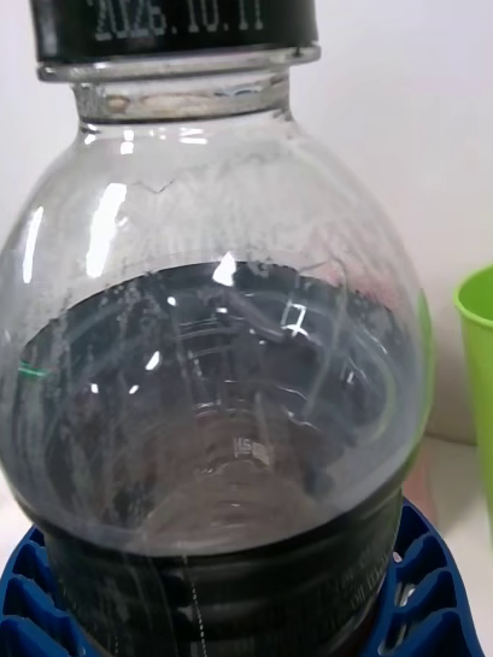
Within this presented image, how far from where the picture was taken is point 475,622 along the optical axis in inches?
13.68

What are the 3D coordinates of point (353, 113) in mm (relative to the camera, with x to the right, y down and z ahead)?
(101, -203, 450)

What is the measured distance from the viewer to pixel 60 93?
2.338ft

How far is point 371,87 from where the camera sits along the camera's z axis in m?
0.429

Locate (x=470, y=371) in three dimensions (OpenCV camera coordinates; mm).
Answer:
(156, 30, 335)

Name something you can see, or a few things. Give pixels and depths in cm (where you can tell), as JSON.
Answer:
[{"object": "cap band", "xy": [176, 12]}, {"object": "bottle", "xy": [212, 422]}, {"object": "green bin", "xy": [492, 412], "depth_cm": 32.0}]

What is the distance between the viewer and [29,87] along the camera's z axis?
755mm

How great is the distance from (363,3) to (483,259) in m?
0.245

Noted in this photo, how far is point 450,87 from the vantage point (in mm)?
392

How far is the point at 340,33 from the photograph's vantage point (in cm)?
42.5

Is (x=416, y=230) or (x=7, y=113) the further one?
(x=7, y=113)

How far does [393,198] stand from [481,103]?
10.7 centimetres

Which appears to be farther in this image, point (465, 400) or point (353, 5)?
point (465, 400)

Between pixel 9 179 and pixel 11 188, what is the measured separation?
20 mm

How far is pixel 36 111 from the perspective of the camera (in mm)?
775

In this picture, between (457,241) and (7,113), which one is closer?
(457,241)

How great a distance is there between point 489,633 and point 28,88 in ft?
2.996

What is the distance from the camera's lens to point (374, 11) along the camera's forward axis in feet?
1.315
